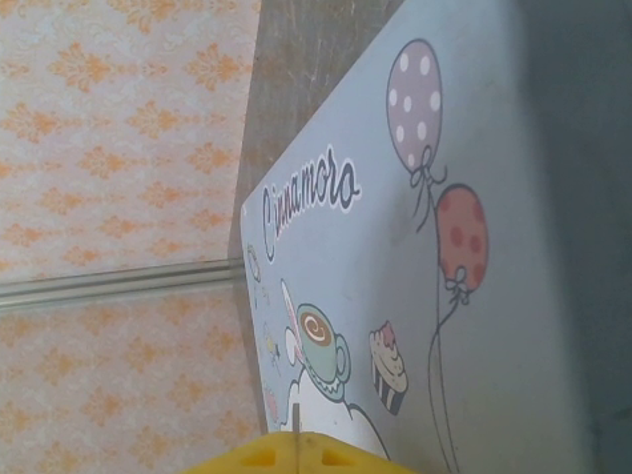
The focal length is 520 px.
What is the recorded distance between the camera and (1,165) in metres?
0.57

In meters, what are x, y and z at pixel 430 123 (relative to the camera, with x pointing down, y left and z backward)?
(-0.015, -0.015, -0.069)

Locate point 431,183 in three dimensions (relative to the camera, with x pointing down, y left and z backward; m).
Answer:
(-0.007, -0.015, -0.070)

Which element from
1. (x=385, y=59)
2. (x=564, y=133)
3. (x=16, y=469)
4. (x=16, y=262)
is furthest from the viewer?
(x=16, y=262)

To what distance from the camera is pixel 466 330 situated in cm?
6.6

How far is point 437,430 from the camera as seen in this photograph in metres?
0.07

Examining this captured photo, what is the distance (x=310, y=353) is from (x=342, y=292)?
3.2 centimetres

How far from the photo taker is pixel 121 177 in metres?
0.64

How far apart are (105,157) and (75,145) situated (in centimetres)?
3.7

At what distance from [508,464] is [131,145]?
596 millimetres

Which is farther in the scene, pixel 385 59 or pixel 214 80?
pixel 214 80

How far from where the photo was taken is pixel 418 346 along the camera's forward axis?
0.08m

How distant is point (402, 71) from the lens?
7.5cm

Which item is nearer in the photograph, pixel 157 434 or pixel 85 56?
pixel 85 56

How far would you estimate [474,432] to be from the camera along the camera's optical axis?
0.07 metres

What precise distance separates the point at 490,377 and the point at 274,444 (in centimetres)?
3.8

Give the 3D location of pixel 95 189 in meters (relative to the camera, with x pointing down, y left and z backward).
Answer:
(-0.059, 0.276, -0.645)

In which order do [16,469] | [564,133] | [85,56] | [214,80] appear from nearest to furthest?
[564,133], [85,56], [214,80], [16,469]

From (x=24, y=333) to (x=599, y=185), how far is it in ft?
2.88

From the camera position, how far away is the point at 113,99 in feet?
1.73

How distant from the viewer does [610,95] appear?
0.185ft

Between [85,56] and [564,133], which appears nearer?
[564,133]

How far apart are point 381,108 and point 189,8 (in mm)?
436
